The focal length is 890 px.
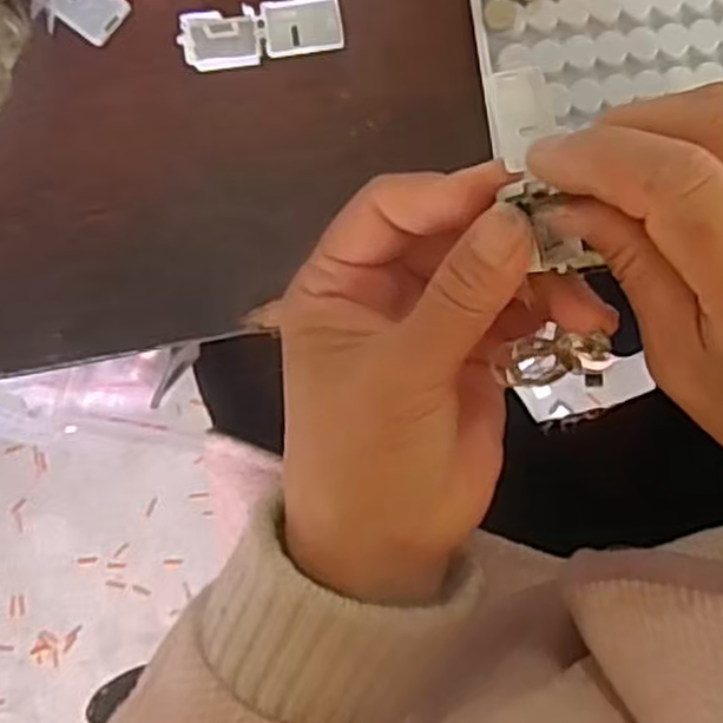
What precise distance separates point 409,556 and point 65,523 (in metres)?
0.913

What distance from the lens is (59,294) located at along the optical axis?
1.117 ft

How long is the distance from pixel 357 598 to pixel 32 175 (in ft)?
0.625

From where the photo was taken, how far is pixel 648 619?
0.849 ft

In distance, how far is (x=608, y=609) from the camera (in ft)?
0.899

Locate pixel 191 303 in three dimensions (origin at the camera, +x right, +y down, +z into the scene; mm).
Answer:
(-58, -23, 333)

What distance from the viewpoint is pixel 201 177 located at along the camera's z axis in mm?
328

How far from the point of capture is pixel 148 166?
332mm

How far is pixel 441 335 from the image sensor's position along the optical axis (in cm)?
24.0

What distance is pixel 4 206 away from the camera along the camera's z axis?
0.340 metres

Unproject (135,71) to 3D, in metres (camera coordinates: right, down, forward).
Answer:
(-0.080, -0.107, 0.329)

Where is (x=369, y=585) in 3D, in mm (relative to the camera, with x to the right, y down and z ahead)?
(5, 64, 275)

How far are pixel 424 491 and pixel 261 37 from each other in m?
0.171

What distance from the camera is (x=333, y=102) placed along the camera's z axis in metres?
0.322

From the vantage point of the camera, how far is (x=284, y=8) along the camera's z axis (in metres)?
0.315
